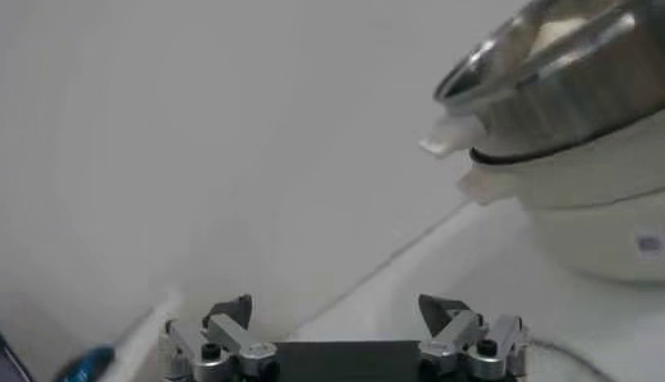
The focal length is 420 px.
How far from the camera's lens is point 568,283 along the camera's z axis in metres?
0.405

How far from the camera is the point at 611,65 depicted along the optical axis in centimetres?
26.0

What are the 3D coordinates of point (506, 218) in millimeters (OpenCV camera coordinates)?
(242, 38, 591)

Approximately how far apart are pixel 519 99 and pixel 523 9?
0.244 metres

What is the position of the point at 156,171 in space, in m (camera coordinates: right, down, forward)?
(-0.297, -0.033, 0.687)

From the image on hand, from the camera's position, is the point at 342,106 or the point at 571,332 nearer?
the point at 571,332

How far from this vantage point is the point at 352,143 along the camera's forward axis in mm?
696

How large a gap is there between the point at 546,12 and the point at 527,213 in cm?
23.3

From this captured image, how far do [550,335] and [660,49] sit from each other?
240 millimetres

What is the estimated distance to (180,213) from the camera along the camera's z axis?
2.298 feet

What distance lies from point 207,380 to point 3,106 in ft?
2.417

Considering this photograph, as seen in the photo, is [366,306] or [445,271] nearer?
[445,271]

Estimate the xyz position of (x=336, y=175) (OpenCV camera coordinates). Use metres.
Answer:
(0.005, -0.026, 0.703)

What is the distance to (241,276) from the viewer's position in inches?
28.50

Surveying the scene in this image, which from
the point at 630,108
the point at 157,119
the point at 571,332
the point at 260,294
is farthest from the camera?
the point at 260,294

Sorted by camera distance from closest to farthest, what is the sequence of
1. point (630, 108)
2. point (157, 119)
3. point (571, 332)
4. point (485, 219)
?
point (630, 108)
point (571, 332)
point (485, 219)
point (157, 119)

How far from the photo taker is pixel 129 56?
0.655 m

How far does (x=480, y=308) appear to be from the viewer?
46.2 cm

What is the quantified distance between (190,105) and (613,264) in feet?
1.968

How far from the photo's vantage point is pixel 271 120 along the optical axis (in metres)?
0.683

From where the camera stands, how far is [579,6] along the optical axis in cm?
45.6

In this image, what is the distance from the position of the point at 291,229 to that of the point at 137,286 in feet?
0.968

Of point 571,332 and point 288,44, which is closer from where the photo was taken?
point 571,332
